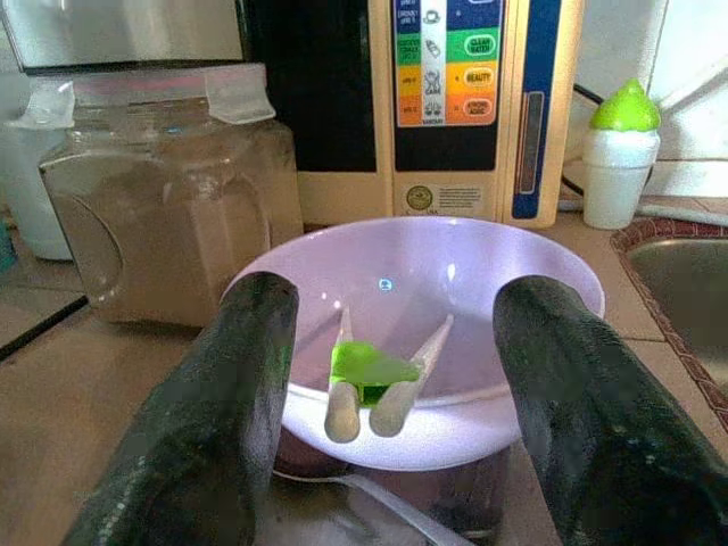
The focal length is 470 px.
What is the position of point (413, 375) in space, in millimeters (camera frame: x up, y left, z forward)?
(-30, -12, 129)

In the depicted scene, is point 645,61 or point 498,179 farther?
point 645,61

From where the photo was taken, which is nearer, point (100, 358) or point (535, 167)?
point (100, 358)

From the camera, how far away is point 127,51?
0.21 metres

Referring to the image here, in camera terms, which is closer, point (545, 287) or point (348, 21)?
point (545, 287)

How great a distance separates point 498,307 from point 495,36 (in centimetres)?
25.6

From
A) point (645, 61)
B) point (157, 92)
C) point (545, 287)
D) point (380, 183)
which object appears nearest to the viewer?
point (545, 287)

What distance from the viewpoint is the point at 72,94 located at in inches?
8.51

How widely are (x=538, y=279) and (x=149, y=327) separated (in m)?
0.27

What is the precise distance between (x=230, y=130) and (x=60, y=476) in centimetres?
17.6

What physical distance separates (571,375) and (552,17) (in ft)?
0.95

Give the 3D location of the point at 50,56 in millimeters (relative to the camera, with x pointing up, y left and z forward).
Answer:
(99, 150, 213)

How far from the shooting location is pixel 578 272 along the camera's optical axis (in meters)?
0.19

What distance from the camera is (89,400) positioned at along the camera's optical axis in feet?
0.76

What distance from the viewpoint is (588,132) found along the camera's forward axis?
38.0 cm

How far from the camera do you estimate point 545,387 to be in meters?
0.08

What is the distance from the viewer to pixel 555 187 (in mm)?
338

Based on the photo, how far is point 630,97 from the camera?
35.6 cm

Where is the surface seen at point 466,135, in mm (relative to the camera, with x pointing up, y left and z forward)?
(94, -69, 324)

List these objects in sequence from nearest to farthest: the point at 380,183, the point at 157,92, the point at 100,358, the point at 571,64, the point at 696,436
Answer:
1. the point at 696,436
2. the point at 157,92
3. the point at 100,358
4. the point at 571,64
5. the point at 380,183

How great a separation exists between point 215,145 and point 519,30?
20.4cm

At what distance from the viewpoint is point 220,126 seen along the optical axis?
232 millimetres

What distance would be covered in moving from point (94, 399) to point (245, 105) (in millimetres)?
172
